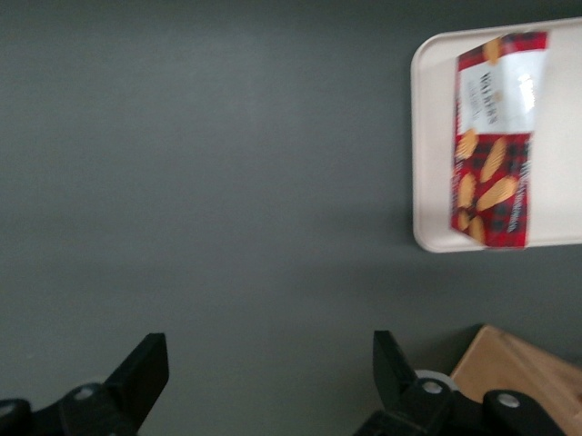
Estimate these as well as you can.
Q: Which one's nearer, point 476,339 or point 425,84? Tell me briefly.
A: The nearer one is point 425,84.
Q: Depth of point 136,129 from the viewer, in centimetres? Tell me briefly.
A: The depth is 46.3 cm.
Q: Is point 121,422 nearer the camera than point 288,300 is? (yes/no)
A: yes
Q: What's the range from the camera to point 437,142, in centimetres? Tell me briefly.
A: 44.1 cm, roughly.
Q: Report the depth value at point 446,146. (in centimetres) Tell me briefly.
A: The depth is 44.2 cm.
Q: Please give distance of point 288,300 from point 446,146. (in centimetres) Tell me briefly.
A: It's about 29.4 cm.
